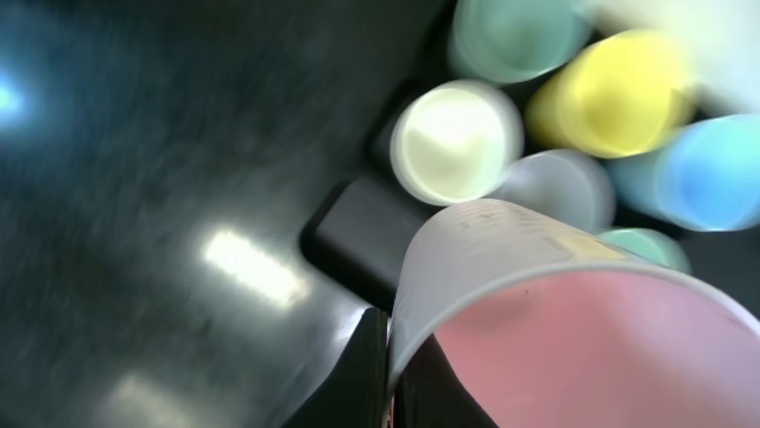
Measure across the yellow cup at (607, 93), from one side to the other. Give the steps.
True size: about 7.7 cm
Opposite edges: (578, 59), (655, 147)
Size in pixels = sqrt((655 - 578)^2 + (147 - 59)^2) = 117 px
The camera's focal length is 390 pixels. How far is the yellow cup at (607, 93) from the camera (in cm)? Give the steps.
Distance from the camera = focal length * true size / size in pixels = 390 * 7.7 / 117 = 25.7 cm
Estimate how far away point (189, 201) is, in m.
0.331
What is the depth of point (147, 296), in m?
0.340
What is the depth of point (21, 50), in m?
0.312
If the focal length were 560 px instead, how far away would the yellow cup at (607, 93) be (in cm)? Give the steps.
Distance from the camera = focal length * true size / size in pixels = 560 * 7.7 / 117 = 36.9 cm
